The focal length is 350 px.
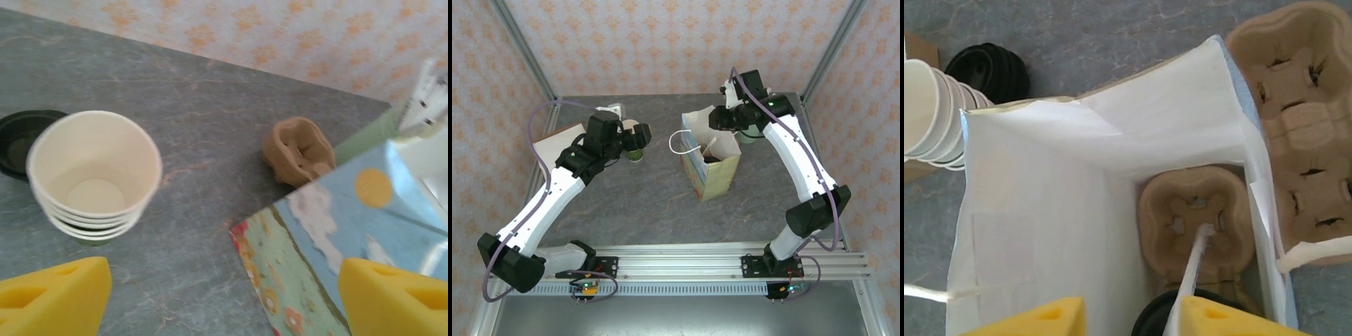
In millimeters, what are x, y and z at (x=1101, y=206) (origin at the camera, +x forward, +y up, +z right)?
(267, -29, -20)

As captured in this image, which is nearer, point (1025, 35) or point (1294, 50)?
point (1294, 50)

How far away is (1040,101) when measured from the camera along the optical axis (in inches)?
5.20

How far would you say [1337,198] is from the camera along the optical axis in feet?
0.95

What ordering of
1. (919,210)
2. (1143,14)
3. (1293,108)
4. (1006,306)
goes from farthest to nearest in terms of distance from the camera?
(919,210), (1143,14), (1293,108), (1006,306)

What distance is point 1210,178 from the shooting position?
0.32 meters

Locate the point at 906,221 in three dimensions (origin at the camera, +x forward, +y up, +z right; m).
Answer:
(0.530, -0.082, -0.341)

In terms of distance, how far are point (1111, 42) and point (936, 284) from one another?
0.41m

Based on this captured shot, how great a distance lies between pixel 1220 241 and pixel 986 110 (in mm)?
264

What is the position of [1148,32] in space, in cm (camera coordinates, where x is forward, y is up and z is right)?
(42.8, 16.5, 2.6)

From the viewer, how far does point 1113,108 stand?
5.62 inches

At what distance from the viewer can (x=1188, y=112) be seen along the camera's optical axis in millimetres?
159

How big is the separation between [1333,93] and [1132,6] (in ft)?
0.88

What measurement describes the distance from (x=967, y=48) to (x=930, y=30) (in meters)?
0.19

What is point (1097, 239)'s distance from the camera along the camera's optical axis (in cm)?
25.3

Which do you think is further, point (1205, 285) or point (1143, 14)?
point (1143, 14)

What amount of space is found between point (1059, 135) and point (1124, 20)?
0.32 m

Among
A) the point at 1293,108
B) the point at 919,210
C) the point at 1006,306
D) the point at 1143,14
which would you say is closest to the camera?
the point at 1006,306

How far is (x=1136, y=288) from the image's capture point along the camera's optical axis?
300 mm

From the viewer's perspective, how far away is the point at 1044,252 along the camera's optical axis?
0.19 m

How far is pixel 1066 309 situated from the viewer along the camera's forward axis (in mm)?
80

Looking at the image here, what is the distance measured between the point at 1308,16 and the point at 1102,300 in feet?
0.92

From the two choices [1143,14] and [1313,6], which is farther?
[1143,14]
